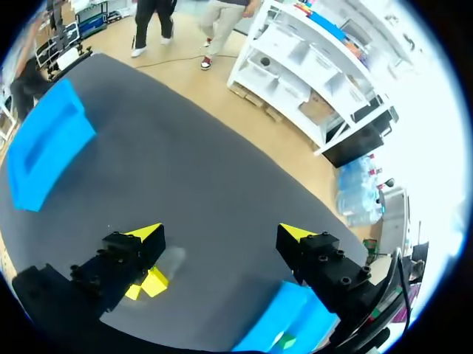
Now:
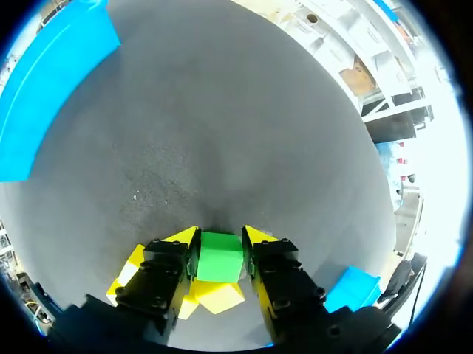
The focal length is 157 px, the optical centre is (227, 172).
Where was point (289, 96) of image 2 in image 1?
[190, 168]
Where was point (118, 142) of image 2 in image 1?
[102, 199]
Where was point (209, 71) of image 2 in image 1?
[144, 159]
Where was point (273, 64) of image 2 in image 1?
[182, 146]
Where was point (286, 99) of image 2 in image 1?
[188, 170]
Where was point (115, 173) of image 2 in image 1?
[101, 215]
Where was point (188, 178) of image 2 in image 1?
[135, 218]
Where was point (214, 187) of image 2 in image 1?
[147, 223]
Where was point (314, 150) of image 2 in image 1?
[208, 199]
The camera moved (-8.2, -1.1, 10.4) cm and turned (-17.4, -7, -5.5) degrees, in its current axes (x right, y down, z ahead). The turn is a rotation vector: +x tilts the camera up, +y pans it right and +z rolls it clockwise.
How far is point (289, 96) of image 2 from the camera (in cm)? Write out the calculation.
Match in image 1: (190, 168)
Lens distortion: too large to triangulate
Depth by eye ≈ 12.7 cm
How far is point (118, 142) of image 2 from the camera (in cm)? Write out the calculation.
Match in image 1: (102, 199)
Lens distortion: too large to triangulate
Depth by eye ≈ 10.1 cm
